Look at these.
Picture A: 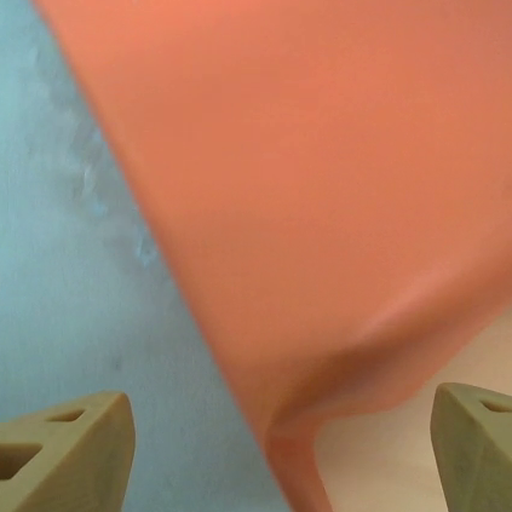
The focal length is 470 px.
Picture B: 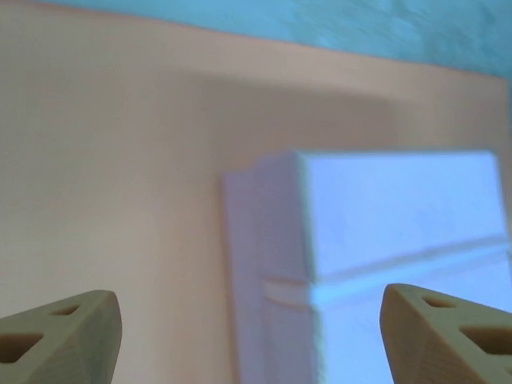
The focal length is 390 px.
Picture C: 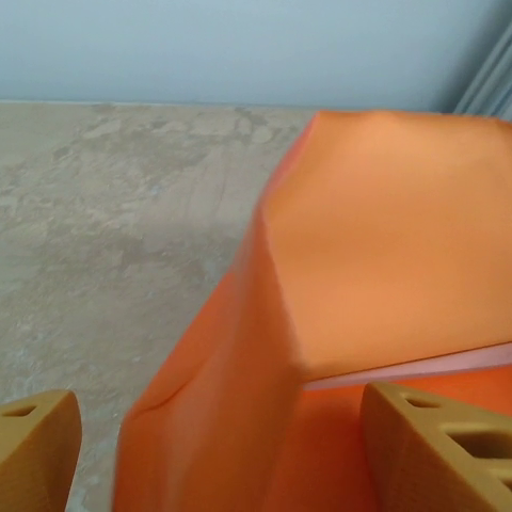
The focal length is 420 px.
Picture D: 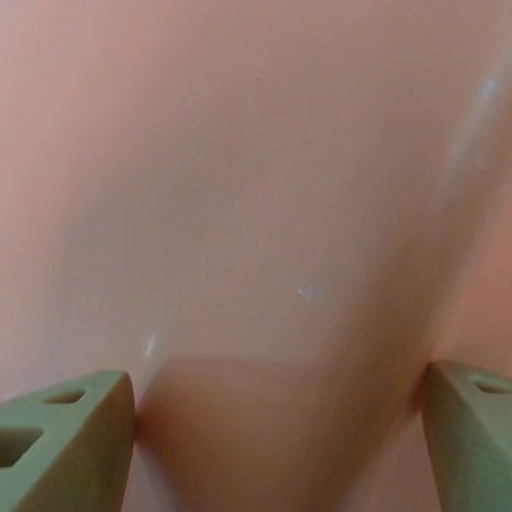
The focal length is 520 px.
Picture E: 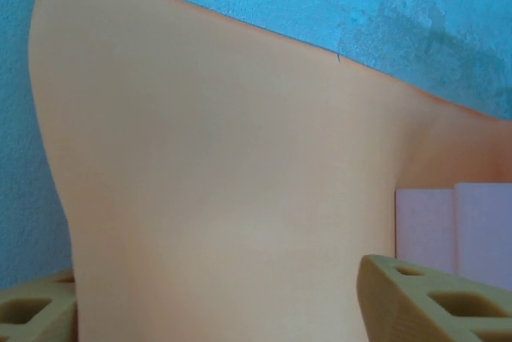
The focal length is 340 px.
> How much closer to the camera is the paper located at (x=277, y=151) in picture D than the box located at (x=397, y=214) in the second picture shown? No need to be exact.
89 millimetres.
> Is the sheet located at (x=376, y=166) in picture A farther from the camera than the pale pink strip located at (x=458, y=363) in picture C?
Yes.
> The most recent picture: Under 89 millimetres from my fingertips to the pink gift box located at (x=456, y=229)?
No.
